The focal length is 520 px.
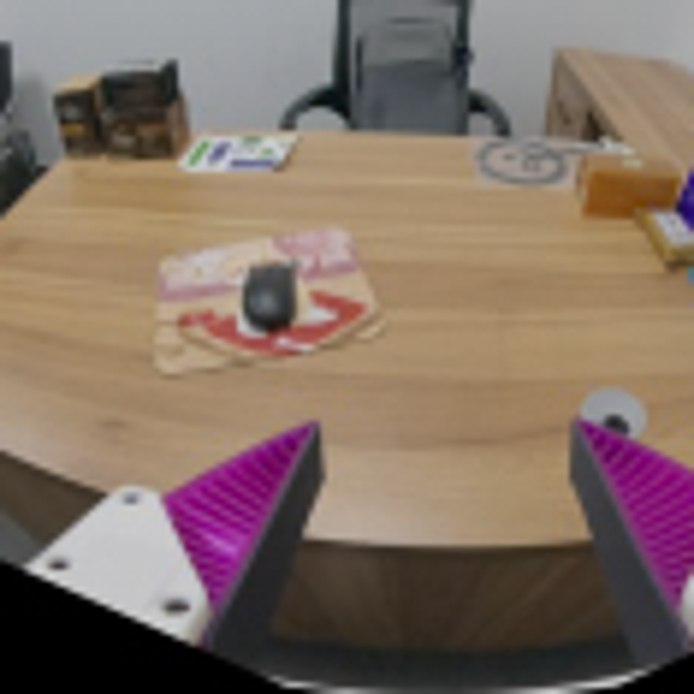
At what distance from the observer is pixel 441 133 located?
1.332 metres

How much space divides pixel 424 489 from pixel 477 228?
0.397m

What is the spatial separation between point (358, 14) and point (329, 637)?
164.9 centimetres

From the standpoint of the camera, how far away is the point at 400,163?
2.697 ft

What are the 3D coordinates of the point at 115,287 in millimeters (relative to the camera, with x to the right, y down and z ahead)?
(-308, -62, 634)

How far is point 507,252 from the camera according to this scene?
650 millimetres

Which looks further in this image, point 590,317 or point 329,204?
point 329,204

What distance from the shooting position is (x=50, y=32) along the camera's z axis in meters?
1.826

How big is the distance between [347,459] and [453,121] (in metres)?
1.160

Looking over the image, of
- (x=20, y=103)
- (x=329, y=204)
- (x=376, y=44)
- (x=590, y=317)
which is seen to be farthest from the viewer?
(x=20, y=103)

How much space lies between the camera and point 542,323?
558 millimetres

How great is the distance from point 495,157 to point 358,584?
70.4 cm

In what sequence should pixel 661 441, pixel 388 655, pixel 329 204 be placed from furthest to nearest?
pixel 388 655 > pixel 329 204 > pixel 661 441

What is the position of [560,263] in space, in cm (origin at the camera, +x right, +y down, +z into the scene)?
(27.4, -10.2, 62.5)

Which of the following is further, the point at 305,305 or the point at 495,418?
the point at 305,305

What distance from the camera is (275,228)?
713 mm

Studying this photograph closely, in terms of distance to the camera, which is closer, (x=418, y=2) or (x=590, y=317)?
(x=590, y=317)

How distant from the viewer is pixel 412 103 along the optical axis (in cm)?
132.5

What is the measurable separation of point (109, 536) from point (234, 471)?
0.047 m

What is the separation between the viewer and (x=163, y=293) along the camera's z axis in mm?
622

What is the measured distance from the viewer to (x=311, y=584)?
0.574 metres

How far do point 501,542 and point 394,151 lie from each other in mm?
683

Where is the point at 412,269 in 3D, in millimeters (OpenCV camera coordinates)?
(80, -95, 637)
